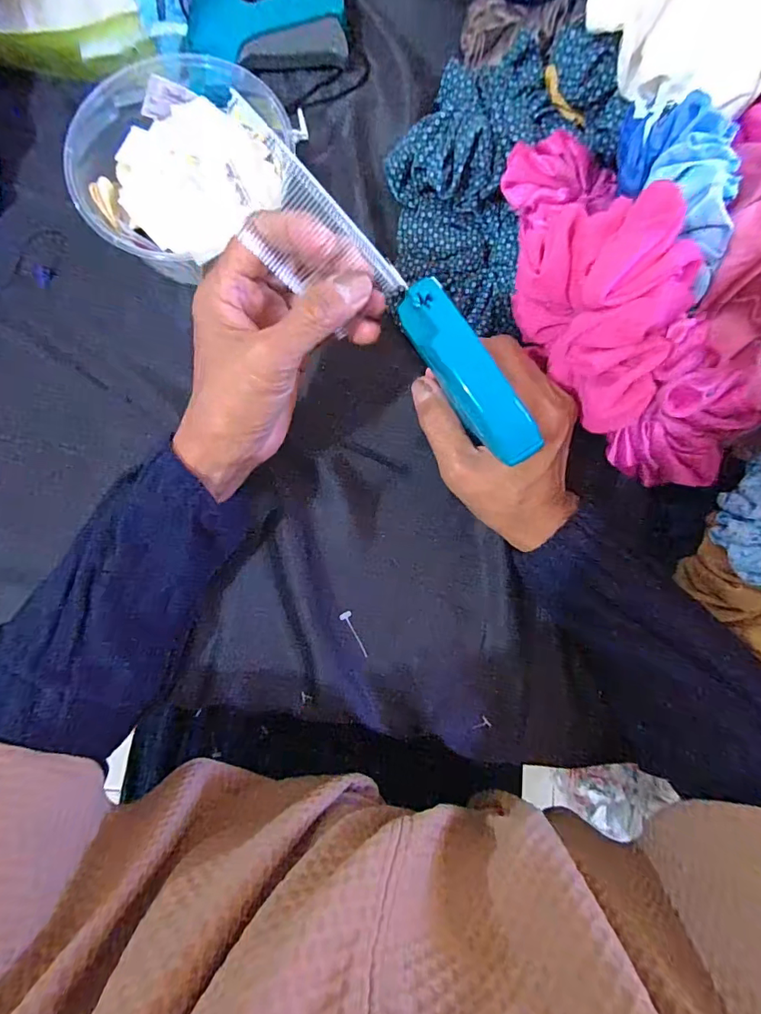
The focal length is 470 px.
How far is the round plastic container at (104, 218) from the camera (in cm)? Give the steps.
Endpoints: (238, 64), (110, 245)
True size ≈ 15.6 cm
Size in the image = √((238 − 110)² + (245 − 64)²) = 222 px
Distance = focal length × true size / size in the image = 470 × 15.6 / 222 = 33.0 cm
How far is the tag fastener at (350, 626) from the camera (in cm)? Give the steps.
Endpoints: (346, 610), (365, 658)
True size ≈ 3.5 cm
Size in the image = √((365 − 346)² + (658 − 610)²) = 52 px
Distance = focal length × true size / size in the image = 470 × 3.5 / 52 = 31.6 cm
